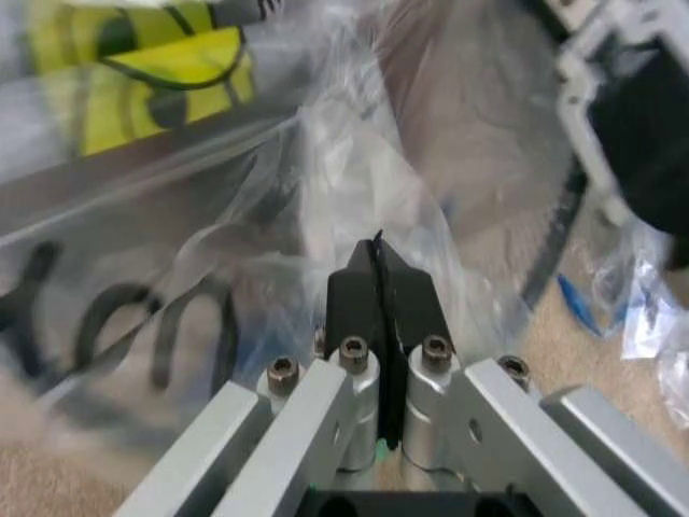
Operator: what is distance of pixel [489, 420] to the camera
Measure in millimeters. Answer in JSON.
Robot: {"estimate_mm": 69}
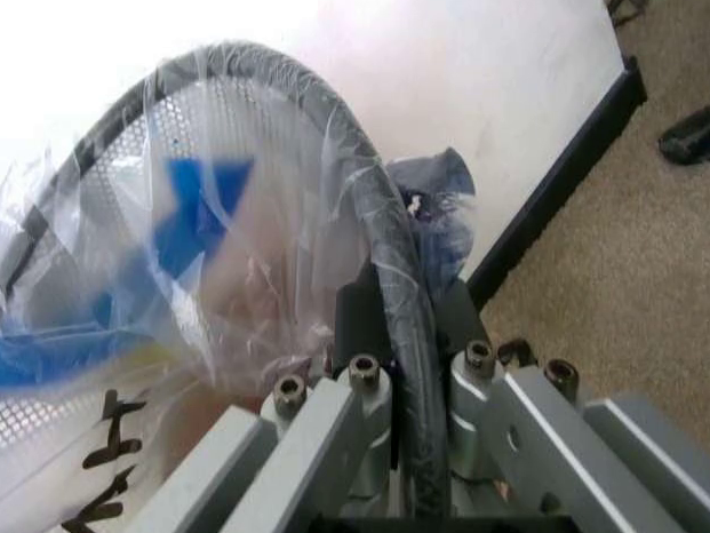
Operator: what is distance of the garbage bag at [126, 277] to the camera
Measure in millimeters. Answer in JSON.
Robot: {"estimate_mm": 189}
